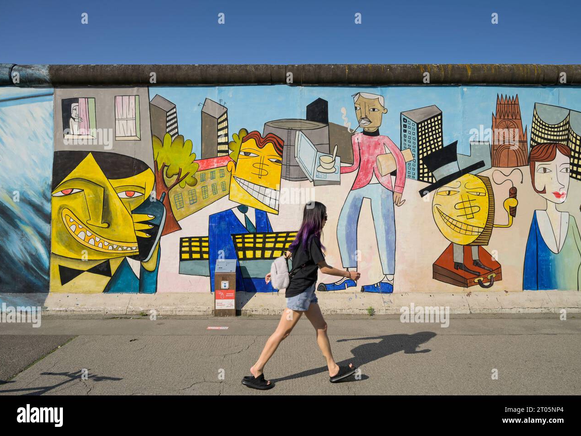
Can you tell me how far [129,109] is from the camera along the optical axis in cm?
768

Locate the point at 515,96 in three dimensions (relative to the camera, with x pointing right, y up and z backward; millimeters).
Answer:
(4144, 2227, -7779)

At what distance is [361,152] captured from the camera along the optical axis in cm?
772

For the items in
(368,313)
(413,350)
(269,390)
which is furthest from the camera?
(368,313)

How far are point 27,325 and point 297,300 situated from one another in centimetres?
497

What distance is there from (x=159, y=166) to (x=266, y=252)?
2.49 m

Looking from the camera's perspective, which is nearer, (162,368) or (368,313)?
(162,368)

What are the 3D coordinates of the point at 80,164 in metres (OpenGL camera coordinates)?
(-3.81, 0.96, -7.66)

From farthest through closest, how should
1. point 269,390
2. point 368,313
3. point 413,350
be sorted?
point 368,313, point 413,350, point 269,390

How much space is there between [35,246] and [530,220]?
9054 millimetres

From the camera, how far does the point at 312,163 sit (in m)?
7.72

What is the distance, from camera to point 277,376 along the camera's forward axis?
464cm

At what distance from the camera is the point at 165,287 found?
7643 millimetres

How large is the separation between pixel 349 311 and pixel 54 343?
4551mm

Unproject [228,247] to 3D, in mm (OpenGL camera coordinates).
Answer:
(-1126, -543, -7679)

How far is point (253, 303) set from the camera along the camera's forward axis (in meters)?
7.40

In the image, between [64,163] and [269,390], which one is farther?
[64,163]

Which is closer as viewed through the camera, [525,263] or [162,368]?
[162,368]

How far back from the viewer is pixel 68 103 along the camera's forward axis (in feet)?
25.2

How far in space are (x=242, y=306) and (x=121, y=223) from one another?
2.65 m

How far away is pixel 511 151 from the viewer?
774cm

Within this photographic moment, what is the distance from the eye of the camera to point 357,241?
7.72m

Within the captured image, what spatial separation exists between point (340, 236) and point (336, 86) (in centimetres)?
275
